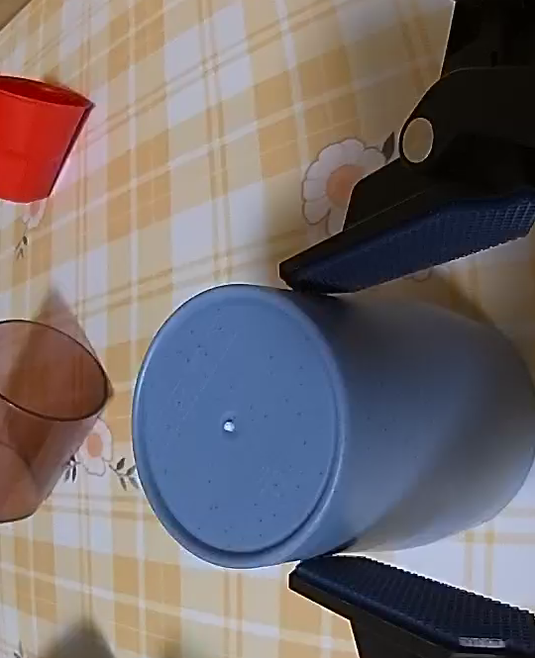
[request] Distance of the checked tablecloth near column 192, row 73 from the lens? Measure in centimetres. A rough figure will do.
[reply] 29
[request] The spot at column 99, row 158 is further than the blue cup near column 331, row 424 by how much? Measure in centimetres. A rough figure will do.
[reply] 23
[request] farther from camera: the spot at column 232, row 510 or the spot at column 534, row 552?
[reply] spot at column 534, row 552
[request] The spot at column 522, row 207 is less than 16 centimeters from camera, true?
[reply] yep
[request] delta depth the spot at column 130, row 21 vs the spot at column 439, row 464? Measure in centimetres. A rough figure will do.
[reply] 21
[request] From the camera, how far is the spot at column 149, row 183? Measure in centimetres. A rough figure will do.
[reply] 30
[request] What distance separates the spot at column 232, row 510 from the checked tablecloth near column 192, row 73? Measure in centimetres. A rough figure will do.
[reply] 24
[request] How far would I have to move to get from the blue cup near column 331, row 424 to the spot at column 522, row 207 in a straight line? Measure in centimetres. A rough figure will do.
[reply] 5
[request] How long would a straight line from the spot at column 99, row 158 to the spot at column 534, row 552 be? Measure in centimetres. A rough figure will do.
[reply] 29
